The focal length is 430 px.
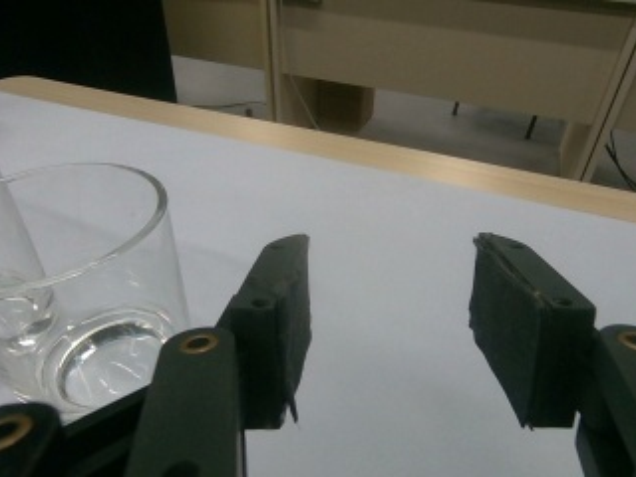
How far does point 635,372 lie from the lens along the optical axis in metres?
0.055

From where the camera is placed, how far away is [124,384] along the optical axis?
0.158 meters

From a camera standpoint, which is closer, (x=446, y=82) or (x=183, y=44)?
(x=446, y=82)

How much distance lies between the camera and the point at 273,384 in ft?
0.247

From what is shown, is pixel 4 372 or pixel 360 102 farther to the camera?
pixel 360 102

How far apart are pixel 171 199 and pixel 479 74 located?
136.9 centimetres

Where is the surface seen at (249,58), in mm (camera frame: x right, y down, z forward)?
(-269, -718, 1750)

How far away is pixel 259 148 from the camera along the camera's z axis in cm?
38.3

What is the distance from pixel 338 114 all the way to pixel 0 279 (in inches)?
80.34

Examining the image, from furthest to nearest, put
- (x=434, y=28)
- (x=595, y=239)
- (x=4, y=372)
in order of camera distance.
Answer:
1. (x=434, y=28)
2. (x=595, y=239)
3. (x=4, y=372)

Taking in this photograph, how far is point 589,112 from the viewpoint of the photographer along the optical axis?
133.6 cm

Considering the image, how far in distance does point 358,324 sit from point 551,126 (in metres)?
2.385

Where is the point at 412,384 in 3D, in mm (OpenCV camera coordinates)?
(42, 65, 188)

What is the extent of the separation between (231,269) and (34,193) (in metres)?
0.105

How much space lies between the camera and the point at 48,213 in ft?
0.581

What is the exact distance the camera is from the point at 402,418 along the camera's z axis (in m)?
0.176

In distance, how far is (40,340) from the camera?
0.130 meters
